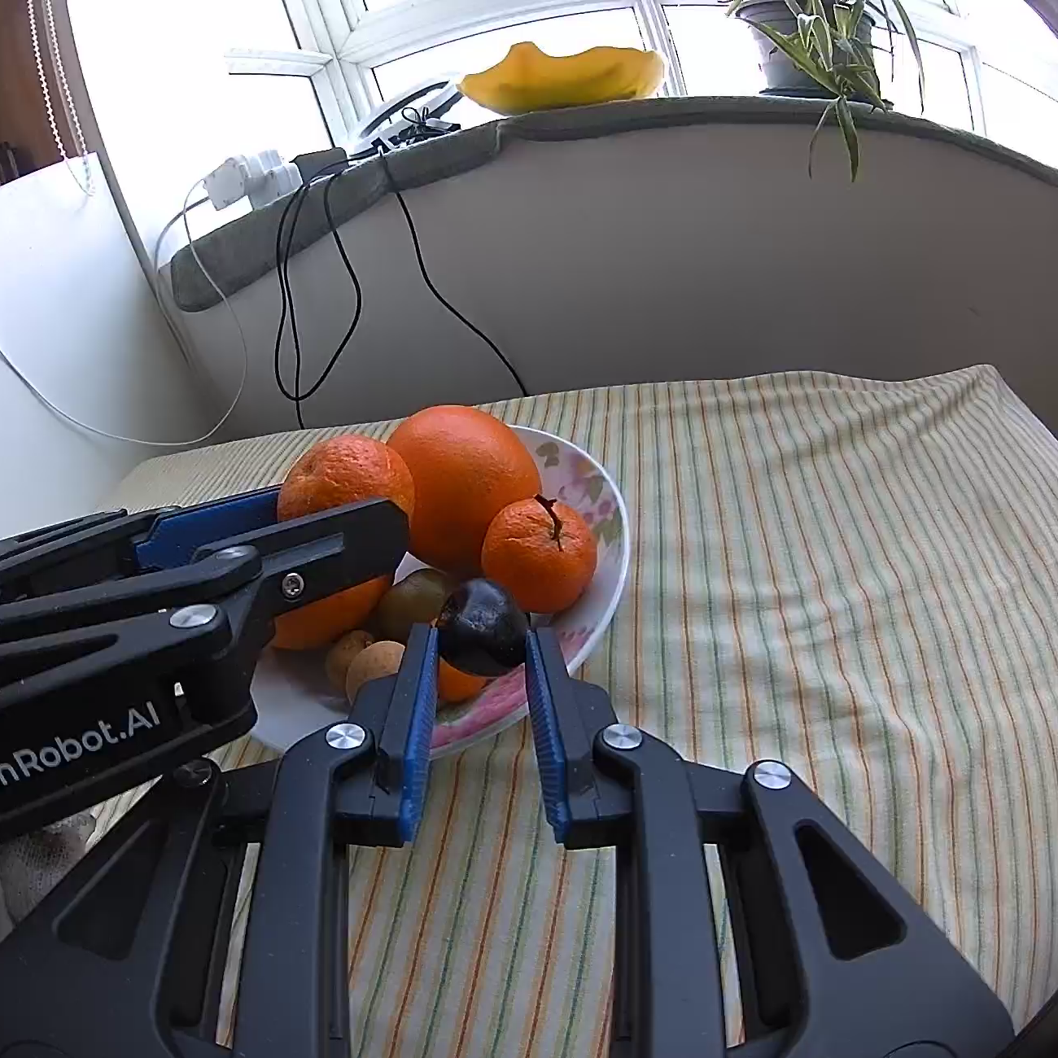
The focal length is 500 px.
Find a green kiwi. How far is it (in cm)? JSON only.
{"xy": [417, 603], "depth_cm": 17.2}
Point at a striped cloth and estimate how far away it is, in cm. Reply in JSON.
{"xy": [840, 611], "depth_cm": 14.6}
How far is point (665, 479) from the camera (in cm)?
23.0
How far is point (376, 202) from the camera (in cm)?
37.3
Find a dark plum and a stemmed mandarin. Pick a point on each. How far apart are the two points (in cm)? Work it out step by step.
Dark plum: pixel (483, 627), depth: about 11.6 cm
Stemmed mandarin: pixel (539, 554), depth: about 14.8 cm
Gap across the image: about 2.2 cm
Depth gap = 14.8 - 11.6 = 3.2 cm
Straight-line distance = sqrt(gap across the image^2 + depth gap^2) = sqrt(2.2^2 + 3.2^2) = 3.9 cm
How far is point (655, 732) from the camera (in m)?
0.141
